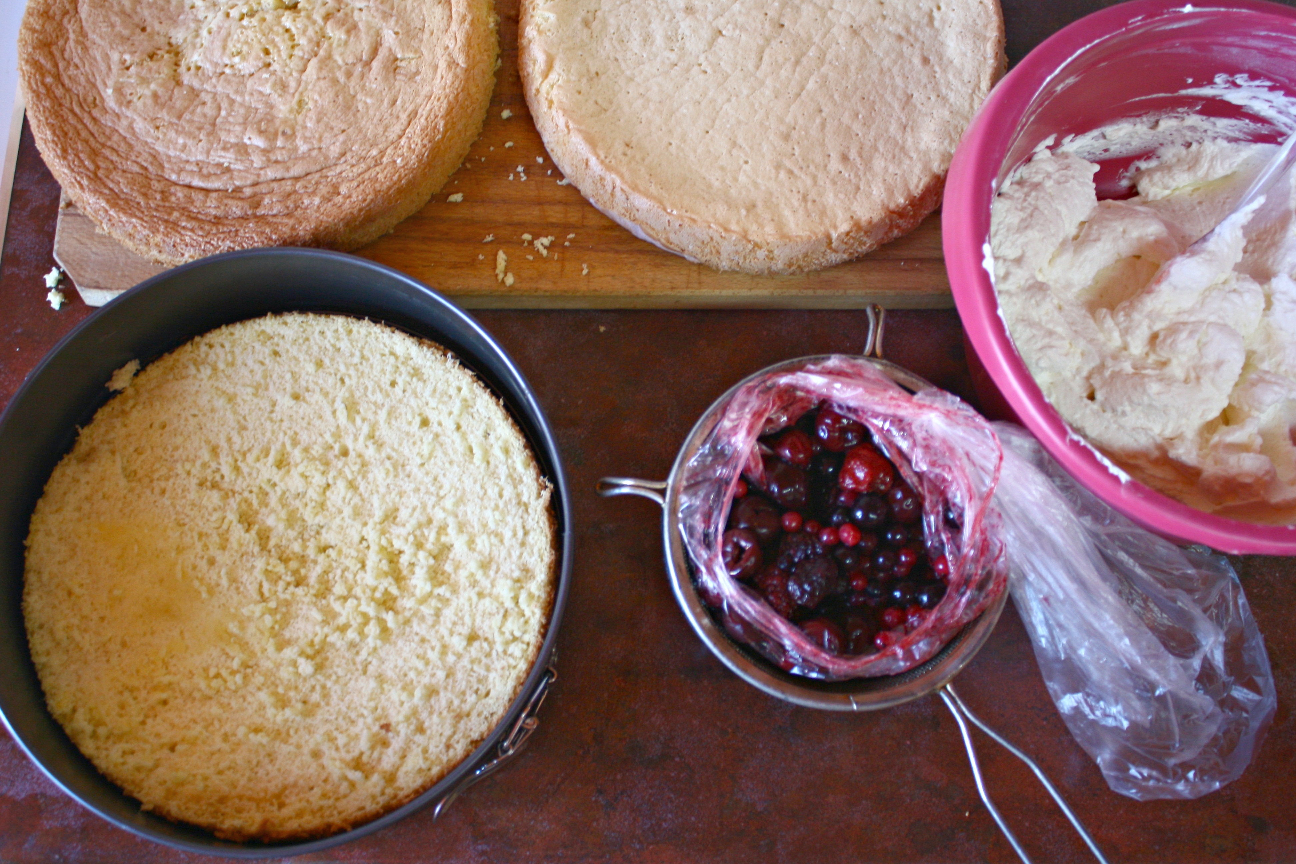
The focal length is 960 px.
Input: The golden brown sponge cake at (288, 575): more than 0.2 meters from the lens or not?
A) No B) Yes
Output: B
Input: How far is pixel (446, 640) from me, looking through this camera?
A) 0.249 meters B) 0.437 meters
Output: B
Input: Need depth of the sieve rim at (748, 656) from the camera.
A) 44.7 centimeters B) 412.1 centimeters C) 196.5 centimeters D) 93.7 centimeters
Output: A
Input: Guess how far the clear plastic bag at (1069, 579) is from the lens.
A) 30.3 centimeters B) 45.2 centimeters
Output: B
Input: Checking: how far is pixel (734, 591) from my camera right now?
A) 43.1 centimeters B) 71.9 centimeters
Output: A
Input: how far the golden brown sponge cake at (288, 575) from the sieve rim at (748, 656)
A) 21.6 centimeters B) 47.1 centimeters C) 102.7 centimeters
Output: A
